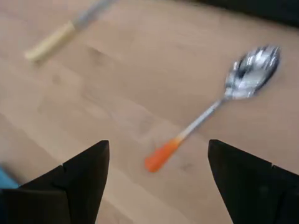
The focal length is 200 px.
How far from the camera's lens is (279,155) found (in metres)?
0.22

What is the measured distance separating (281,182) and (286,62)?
220 mm

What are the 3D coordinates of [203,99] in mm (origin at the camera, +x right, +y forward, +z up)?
(68, 259, 16)

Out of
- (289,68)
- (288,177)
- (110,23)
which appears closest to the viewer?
(288,177)

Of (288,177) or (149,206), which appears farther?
(149,206)

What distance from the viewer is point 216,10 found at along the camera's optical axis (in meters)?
0.27

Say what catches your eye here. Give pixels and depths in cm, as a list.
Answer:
- orange handle (163, 155): 26.4 cm

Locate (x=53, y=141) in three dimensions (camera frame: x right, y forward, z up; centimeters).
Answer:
(-16.0, 32.5, -4.9)

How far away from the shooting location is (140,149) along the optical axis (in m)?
0.28

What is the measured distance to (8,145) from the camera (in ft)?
1.17

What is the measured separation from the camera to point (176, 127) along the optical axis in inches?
10.42

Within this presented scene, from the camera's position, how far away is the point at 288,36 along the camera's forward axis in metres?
0.24

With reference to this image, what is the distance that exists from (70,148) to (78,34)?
0.635 feet

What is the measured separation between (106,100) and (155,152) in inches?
4.32

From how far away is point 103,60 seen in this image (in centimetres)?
31.6

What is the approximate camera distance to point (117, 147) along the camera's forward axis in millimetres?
287

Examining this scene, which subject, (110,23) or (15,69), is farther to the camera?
(15,69)

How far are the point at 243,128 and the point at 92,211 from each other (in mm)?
209
